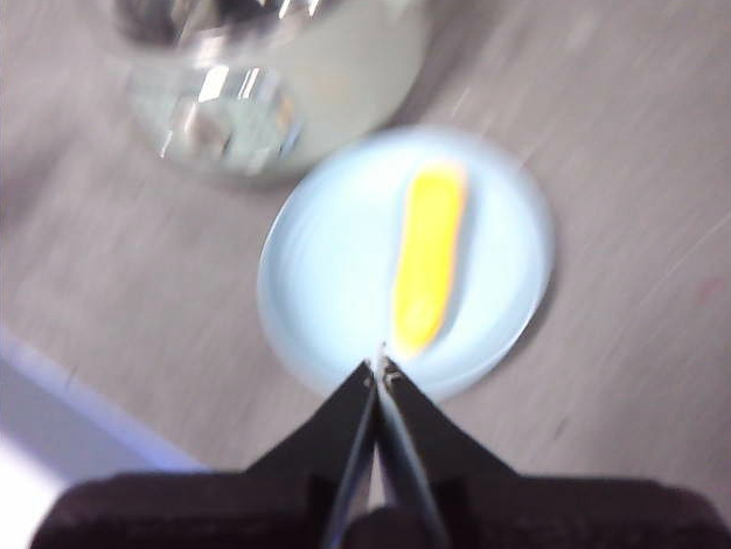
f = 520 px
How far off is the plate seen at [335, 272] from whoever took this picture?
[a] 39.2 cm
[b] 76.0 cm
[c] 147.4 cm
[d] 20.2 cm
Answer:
a
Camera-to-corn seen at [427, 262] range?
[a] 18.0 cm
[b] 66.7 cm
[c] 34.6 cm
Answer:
c
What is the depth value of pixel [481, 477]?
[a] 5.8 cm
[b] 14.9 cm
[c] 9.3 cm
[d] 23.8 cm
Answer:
a
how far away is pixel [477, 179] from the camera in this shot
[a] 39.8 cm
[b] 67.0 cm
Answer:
a
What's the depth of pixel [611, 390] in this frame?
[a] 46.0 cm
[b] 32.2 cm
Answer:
b
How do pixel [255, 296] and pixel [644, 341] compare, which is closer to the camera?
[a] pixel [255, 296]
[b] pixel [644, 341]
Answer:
b
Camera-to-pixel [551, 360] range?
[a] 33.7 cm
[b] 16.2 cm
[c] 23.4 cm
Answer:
a
